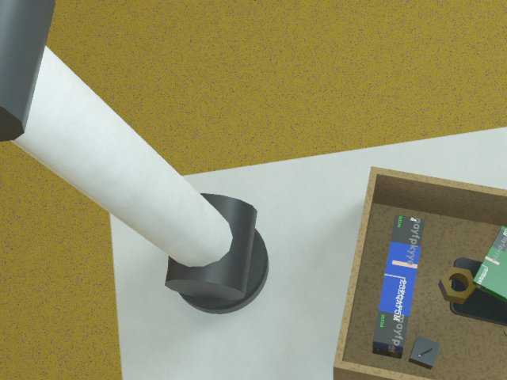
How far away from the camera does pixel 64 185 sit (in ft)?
6.90

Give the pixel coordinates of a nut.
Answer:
(460,276)

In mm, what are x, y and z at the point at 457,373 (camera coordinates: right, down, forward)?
(266, 239, 1156)

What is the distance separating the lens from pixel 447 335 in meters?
1.17

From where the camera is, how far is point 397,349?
1106 mm

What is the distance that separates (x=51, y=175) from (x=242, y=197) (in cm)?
96.8

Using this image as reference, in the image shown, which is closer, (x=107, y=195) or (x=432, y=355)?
(x=107, y=195)

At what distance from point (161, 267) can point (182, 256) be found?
0.20 metres

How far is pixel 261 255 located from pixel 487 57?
1145mm

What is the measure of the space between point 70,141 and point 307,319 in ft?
1.78

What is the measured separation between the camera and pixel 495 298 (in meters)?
1.12

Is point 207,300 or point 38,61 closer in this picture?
point 38,61

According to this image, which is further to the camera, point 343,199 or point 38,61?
point 343,199

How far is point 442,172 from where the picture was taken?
125.2 centimetres

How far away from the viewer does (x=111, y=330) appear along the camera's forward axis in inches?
77.79

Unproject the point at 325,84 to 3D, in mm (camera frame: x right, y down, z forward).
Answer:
(174, -254, 2131)

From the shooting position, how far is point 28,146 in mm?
751

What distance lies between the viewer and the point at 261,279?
3.903ft
